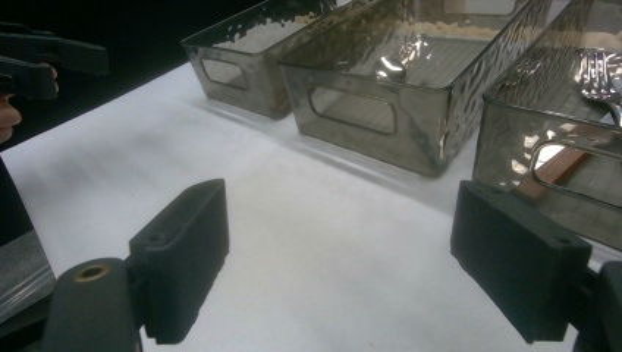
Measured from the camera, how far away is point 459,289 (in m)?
0.179

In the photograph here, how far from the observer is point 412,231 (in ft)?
0.701

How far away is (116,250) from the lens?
25.5cm

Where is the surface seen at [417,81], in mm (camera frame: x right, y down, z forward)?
(119, -105, 354)

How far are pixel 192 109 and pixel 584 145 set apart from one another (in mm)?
396

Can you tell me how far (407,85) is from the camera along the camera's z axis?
0.670 feet

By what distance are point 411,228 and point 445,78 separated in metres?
0.207

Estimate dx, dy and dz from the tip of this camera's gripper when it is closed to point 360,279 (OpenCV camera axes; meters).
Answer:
(0.022, 0.057, 0.083)

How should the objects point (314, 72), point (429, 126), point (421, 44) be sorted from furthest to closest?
point (421, 44) → point (314, 72) → point (429, 126)

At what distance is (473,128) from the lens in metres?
0.268

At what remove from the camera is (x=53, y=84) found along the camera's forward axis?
0.762ft

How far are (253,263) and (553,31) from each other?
27.7cm

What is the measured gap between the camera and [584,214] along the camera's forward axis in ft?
0.576

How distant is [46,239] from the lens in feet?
0.923

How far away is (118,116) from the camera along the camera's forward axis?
0.446 m

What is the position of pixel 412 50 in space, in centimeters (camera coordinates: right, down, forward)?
(13.3, -16.3, 41.2)

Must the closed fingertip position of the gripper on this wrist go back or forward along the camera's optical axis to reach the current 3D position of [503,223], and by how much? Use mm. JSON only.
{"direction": "back", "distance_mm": 37}

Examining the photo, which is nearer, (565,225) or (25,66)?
(565,225)

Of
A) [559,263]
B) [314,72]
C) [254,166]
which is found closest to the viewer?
[559,263]

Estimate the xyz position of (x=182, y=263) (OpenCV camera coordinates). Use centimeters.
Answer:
(-2.7, 1.9, 6.7)

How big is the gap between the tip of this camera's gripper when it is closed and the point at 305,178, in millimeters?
164

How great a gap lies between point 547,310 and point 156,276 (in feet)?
0.263

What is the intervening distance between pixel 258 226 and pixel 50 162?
31.5cm

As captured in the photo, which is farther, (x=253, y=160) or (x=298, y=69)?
(x=253, y=160)

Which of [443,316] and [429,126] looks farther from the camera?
[429,126]

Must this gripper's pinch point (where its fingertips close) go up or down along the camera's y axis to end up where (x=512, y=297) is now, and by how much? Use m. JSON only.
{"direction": "down", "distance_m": 0.021}

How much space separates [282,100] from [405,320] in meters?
0.250
